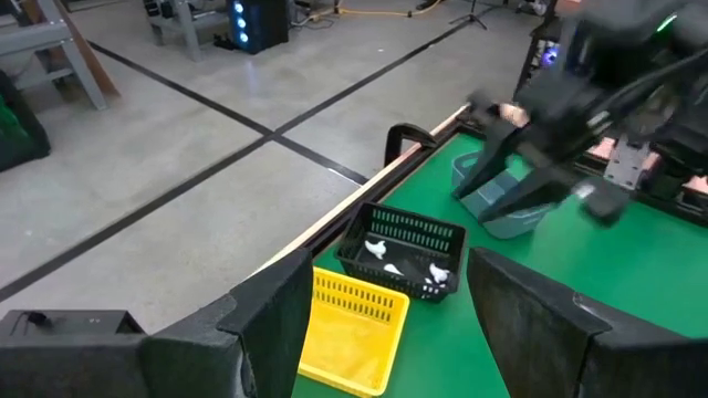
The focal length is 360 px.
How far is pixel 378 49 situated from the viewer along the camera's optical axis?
3286mm

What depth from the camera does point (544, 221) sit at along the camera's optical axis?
580 mm

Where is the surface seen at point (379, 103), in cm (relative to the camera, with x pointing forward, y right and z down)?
(254.4, 15.9, -70.2)

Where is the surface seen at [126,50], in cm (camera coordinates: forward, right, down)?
(309.1, -201.7, -132.7)

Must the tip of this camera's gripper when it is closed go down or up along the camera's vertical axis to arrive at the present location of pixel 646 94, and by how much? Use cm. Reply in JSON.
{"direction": "up", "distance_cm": 10.4}

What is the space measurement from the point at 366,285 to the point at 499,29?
13.671 feet

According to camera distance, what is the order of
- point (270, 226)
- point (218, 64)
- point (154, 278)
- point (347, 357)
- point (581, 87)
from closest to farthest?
point (581, 87) → point (347, 357) → point (154, 278) → point (270, 226) → point (218, 64)

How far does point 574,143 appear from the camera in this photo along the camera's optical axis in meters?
0.30

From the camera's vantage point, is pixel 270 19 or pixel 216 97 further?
pixel 270 19

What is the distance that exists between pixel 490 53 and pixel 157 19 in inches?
116.77

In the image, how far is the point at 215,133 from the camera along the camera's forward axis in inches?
86.06

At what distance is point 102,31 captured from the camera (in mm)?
3409

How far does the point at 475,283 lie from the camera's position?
10.0cm

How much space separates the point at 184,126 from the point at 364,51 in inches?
69.53

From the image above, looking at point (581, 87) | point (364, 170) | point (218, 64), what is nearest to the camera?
point (581, 87)

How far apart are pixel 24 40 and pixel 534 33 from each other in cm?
313.1

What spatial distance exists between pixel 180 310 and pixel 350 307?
1.11m

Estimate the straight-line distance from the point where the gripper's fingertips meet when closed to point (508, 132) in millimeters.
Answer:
280

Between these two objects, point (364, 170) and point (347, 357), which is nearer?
point (347, 357)

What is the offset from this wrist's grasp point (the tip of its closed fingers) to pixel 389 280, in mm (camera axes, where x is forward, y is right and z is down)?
(340, 30, 79)

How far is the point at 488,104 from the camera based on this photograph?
37.0 centimetres

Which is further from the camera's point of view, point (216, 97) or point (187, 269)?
point (216, 97)

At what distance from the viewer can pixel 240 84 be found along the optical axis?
267.9 centimetres

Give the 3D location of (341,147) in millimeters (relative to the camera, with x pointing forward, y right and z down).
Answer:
(2136, -97, -325)

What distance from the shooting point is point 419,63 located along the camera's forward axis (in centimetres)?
308.3

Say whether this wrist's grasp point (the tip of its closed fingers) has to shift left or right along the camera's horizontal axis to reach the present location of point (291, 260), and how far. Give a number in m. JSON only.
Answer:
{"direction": "left", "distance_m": 0.027}
